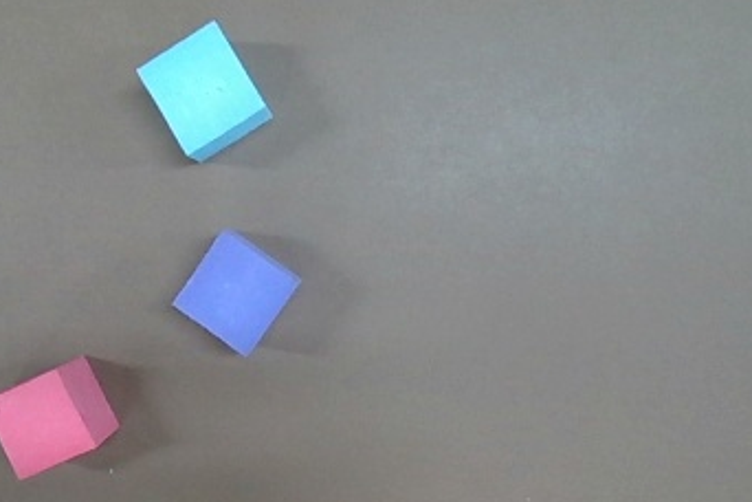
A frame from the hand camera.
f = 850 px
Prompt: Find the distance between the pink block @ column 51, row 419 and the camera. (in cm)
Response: 56.8

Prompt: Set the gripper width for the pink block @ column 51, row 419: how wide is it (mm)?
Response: 77

